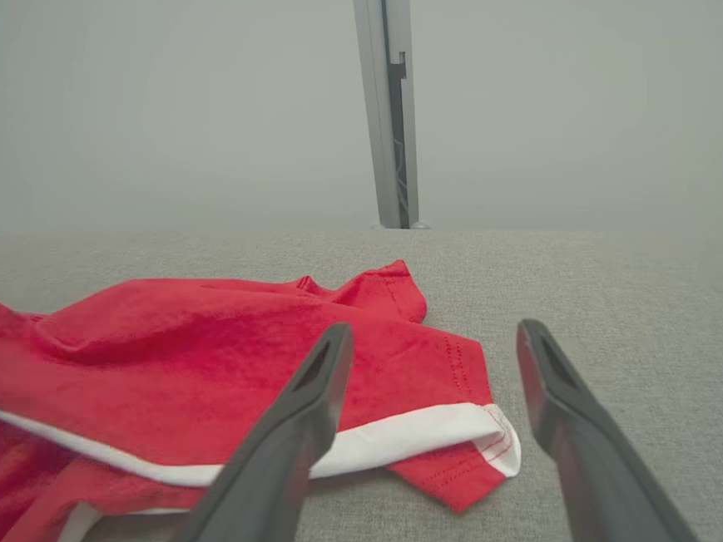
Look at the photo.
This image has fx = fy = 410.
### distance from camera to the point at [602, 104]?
Around 55.0 cm.

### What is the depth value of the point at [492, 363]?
Close to 22.1 cm.

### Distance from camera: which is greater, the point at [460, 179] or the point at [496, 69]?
The point at [460, 179].

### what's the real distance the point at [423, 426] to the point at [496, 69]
That's roughly 55.4 cm.

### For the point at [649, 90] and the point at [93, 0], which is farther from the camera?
The point at [93, 0], I'd say.

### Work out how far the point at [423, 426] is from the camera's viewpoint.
17.1 cm, roughly.

